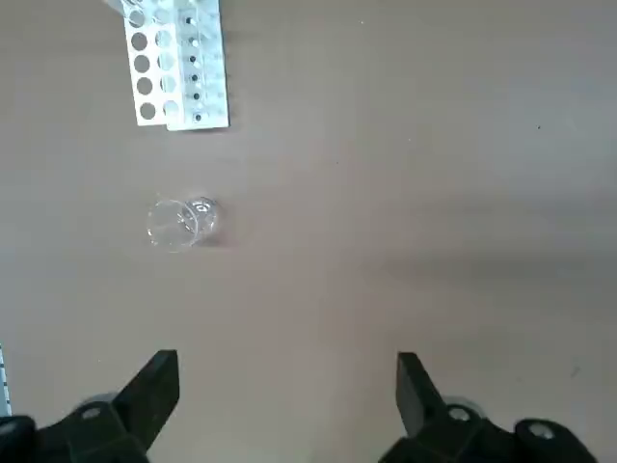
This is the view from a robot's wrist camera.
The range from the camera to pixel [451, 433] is 8.9 cm.
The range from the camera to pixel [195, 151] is 60.8 cm.
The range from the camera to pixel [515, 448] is 9.0 cm.
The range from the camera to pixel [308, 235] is 61.1 cm.
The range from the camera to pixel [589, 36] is 51.5 cm.
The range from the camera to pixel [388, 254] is 60.2 cm.
